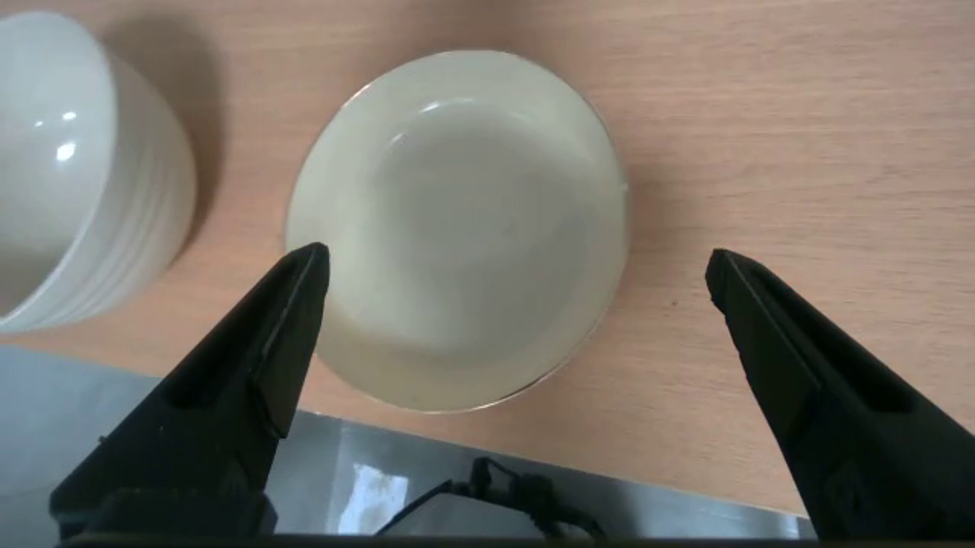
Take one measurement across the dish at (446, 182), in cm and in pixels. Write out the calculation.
Physical span ≈ 15.2 cm
Endpoints: (411, 62), (510, 396)
Span in pixels = √((510 - 411)² + (396 - 62)²) = 348 px
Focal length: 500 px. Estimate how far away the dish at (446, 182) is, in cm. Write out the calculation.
Distance = focal length · physical span / span in pixels = 500 · 15.2 / 348 = 21.8 cm
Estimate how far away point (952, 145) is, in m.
0.179
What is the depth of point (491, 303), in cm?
22.0
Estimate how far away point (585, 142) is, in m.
0.205
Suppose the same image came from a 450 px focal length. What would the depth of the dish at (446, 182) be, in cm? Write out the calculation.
Distance = focal length · physical span / span in pixels = 450 · 15.2 / 348 = 19.7 cm
